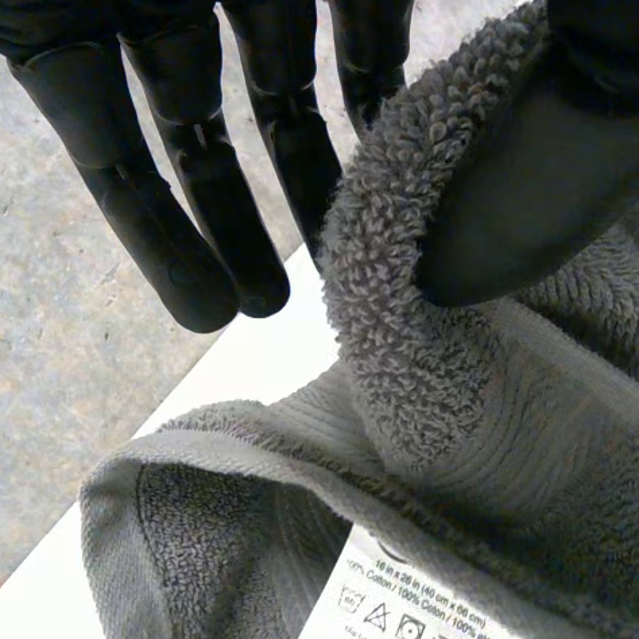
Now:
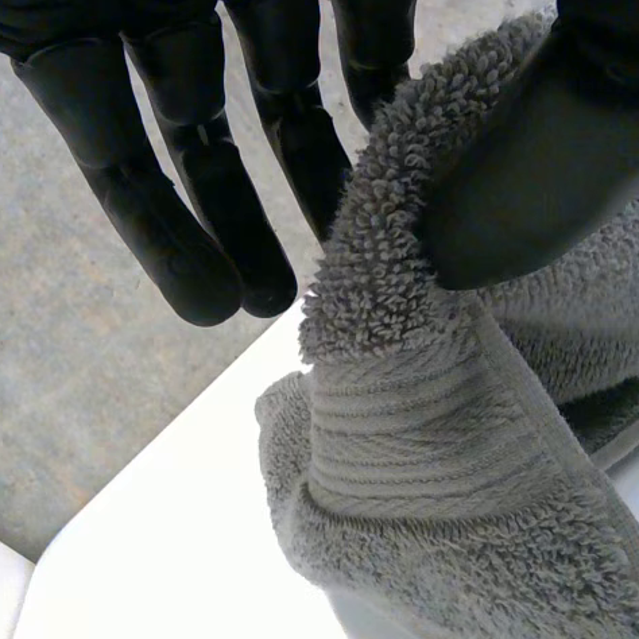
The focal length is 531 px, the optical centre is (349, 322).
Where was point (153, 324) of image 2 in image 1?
[62, 375]
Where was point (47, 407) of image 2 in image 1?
out of view
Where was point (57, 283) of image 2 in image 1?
out of view
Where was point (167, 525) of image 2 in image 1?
[80, 609]
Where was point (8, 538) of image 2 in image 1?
out of view
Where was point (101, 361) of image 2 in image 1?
[5, 423]
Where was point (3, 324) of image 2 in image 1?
out of view
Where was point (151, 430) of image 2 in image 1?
[71, 493]
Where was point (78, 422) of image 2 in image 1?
out of view
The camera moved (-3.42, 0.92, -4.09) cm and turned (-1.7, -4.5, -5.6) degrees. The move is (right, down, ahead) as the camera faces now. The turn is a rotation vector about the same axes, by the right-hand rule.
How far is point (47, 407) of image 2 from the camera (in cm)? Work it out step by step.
Same point in image 1: out of view, so can't triangulate
Estimated depth ≈ 61.4 cm
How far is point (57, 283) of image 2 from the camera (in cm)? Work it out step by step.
Same point in image 1: out of view, so can't triangulate
Estimated depth ≈ 59.9 cm
